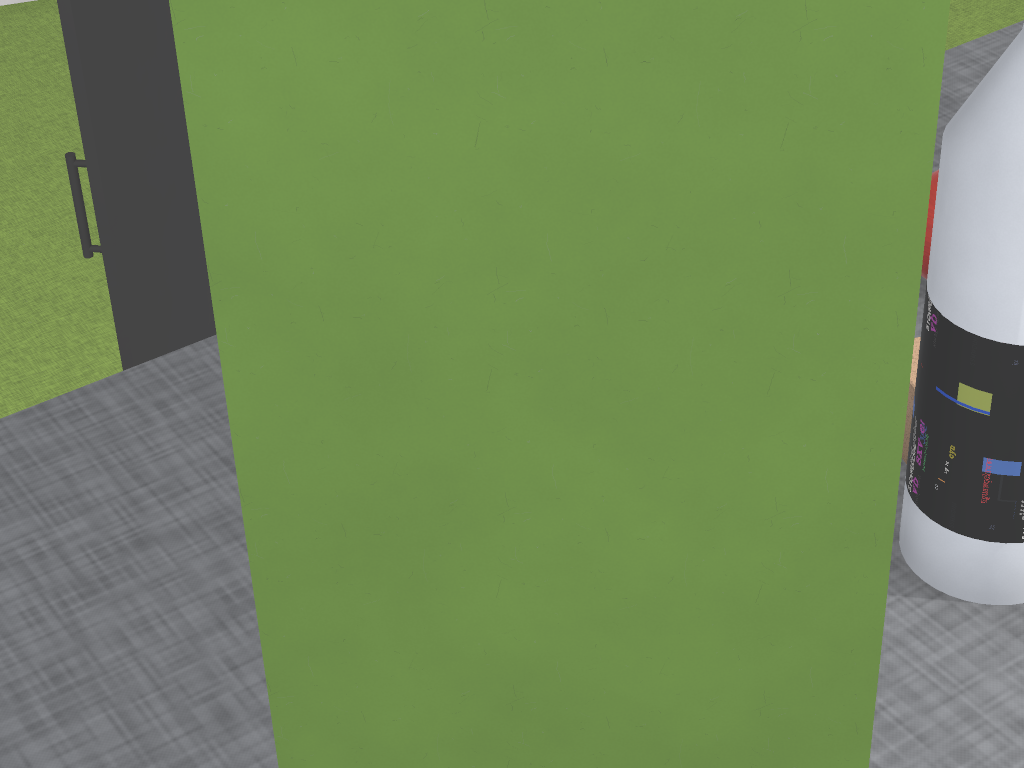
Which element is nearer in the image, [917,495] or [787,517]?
[787,517]

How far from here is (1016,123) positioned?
33.59 inches

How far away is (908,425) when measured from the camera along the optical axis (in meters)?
1.065

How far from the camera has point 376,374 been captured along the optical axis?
62.5cm

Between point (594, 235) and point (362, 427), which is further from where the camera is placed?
point (362, 427)

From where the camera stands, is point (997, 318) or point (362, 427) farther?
point (997, 318)

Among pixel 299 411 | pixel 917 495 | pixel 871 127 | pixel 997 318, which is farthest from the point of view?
pixel 917 495

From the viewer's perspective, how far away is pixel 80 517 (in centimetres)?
106.4

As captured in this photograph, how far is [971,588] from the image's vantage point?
987 millimetres

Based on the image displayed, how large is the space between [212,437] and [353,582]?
0.455 m

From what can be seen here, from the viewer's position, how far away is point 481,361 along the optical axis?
620 millimetres

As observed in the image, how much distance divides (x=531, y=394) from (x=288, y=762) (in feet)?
0.627

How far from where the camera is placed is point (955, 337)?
3.004ft

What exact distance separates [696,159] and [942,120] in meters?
0.847

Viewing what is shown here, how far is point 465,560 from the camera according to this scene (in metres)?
0.668

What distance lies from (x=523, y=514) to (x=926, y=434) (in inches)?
14.29

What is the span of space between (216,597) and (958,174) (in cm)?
41.7

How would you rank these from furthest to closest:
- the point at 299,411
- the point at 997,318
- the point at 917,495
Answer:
the point at 917,495
the point at 997,318
the point at 299,411

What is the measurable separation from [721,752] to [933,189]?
552mm

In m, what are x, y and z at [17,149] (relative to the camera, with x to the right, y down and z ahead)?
(-0.748, -0.355, 3.059)

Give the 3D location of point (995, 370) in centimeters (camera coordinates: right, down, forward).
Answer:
(21.8, -0.6, 91.0)

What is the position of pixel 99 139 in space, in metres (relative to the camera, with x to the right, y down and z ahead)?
(-0.425, -0.252, 2.085)

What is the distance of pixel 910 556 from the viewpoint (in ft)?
3.312
